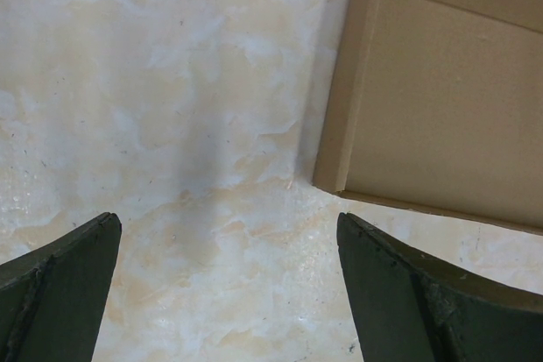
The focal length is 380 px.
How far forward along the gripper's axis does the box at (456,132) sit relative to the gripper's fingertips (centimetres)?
Roughly 9.9 centimetres ahead of the tips.
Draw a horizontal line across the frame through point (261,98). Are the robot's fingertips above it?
No.
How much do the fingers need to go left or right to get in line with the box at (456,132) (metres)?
Just about 0.151 metres right.
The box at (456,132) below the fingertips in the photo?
No.
